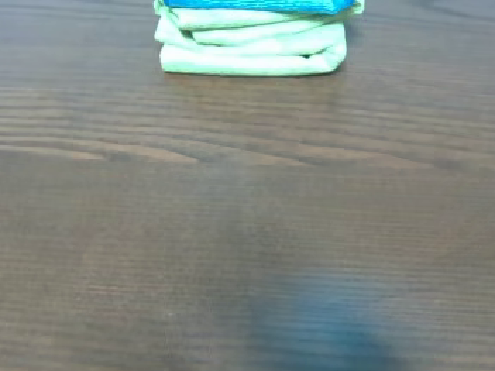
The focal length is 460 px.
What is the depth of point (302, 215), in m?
0.276
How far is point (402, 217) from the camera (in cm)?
27.7
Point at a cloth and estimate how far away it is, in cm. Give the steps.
Location: (223, 27)
Endpoints: (172, 22), (340, 20)
Span in pixels = √((340 - 172)² + (22 - 20)²) = 168 px
True span ≈ 13.3 cm
Distance from the camera = focal length × true span / span in pixels = 460 × 13.3 / 168 = 36.4 cm
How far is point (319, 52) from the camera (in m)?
0.359
